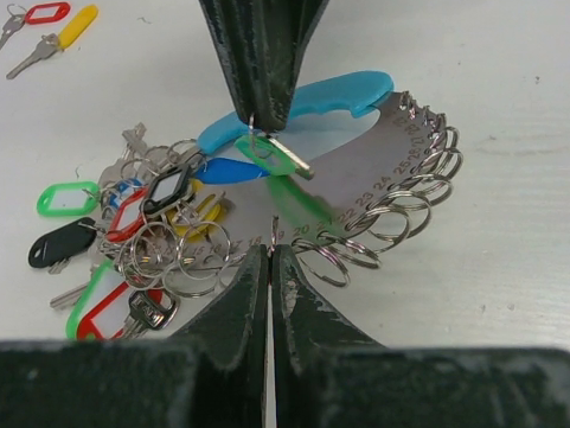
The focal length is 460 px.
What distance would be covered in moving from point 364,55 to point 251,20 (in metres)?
0.16

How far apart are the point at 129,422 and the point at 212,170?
0.614 ft

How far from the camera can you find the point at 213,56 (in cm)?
30.1

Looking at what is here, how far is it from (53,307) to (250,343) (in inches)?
8.14

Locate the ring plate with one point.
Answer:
(366, 166)

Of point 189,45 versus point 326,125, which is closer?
point 326,125

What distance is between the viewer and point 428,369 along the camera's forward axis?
0.108 feet

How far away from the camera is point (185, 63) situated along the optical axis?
30.6 cm

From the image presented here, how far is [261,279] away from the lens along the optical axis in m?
0.11

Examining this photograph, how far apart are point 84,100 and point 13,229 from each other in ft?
0.33

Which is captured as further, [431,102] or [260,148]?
[431,102]

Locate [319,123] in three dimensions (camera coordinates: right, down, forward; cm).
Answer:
(1.8, -4.8, 24.5)

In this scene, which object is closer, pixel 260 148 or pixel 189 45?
pixel 260 148

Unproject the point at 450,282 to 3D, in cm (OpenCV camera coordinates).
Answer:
(6.8, 2.8, 19.2)

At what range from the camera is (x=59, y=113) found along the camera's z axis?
32.3 cm

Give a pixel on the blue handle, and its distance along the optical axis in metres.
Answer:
(331, 98), 0.196 metres

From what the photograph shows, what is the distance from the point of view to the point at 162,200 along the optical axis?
0.681ft

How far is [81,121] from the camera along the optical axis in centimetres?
31.2

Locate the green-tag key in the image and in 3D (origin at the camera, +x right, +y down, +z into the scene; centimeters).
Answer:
(269, 152), at (-0.5, -2.0, 14.8)

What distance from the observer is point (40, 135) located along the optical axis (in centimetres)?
31.8
